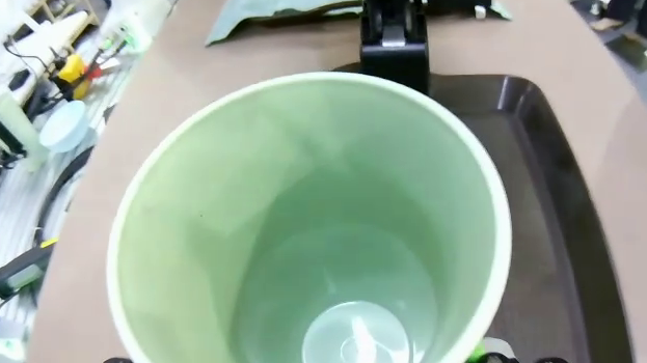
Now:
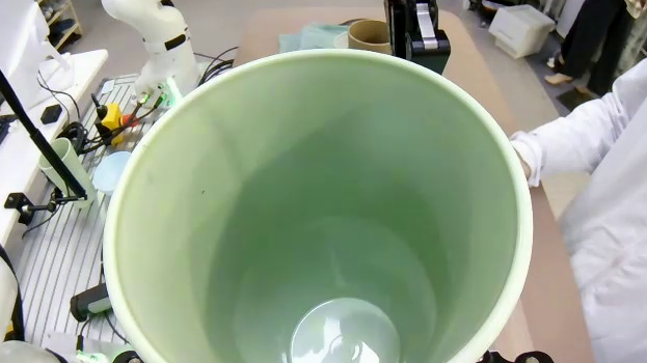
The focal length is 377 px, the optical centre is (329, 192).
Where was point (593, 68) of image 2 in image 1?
[639, 15]
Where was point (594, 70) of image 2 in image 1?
[641, 15]
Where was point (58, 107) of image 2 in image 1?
[26, 71]
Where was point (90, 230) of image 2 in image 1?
[36, 195]
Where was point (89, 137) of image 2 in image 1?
[50, 95]
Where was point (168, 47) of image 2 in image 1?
out of view
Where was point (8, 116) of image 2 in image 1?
out of view
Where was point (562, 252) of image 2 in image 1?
out of view
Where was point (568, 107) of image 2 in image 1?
[619, 54]
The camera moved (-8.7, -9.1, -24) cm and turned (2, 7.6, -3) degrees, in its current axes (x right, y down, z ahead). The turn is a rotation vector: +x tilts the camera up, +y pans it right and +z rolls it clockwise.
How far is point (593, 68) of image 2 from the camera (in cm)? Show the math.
Same point in image 1: (639, 15)
Lens distortion: too large to triangulate
Depth ≈ 200.1 cm
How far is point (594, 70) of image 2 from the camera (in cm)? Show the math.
Same point in image 1: (641, 15)
Lens distortion: too large to triangulate
Depth ≈ 198.3 cm
